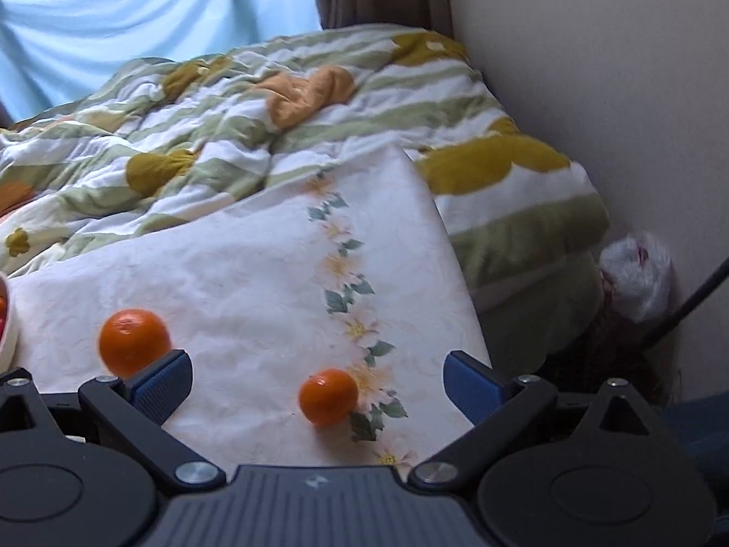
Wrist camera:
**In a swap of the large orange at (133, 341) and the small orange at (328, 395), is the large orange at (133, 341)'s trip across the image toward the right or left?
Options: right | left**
right

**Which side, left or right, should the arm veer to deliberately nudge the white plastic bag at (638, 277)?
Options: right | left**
right

